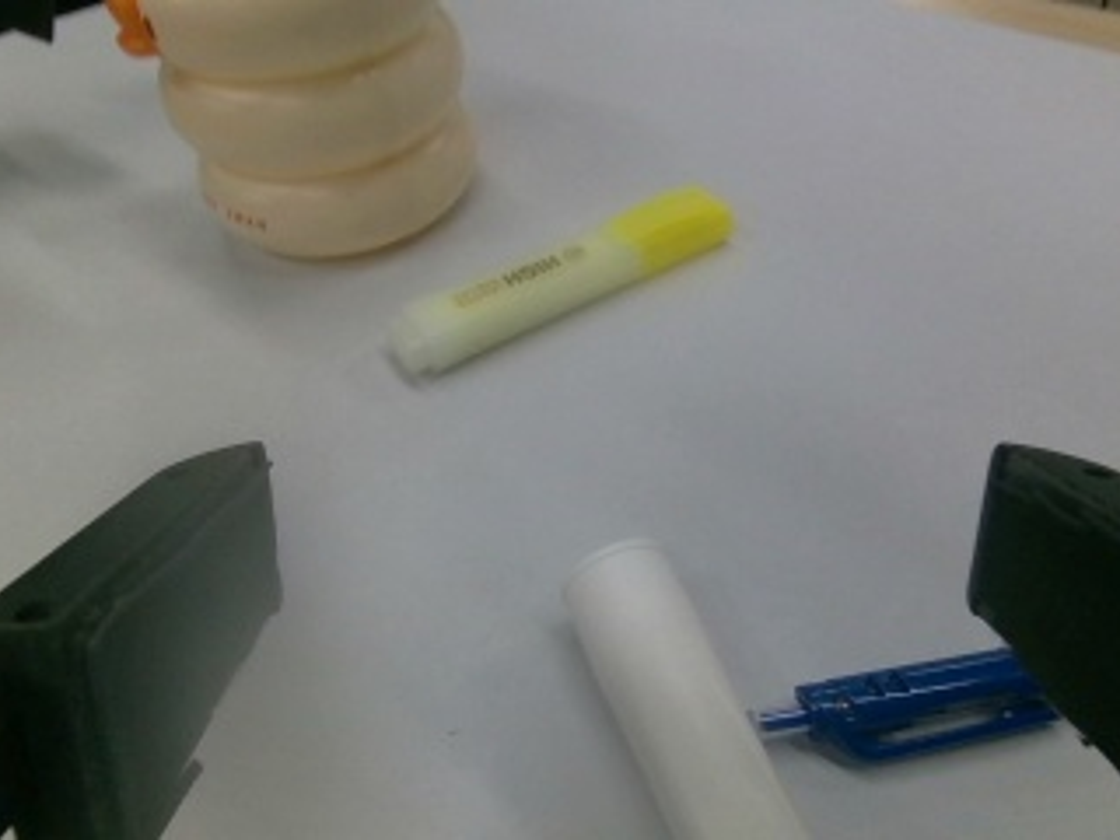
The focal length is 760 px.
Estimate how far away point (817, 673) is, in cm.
15.9
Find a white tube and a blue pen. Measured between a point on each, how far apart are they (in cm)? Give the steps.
White tube: at (684, 698), depth ≈ 14.2 cm
Blue pen: at (918, 701), depth ≈ 14.6 cm
Difference in the image plane ≈ 4.6 cm
Depth difference = 14.6 − 14.2 = 0.4 cm
Total distance = √(difference in the image plane² + depth difference²) = √(4.6² + 0.4²) = 4.6 cm
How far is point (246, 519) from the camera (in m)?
0.08
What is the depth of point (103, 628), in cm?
6.0
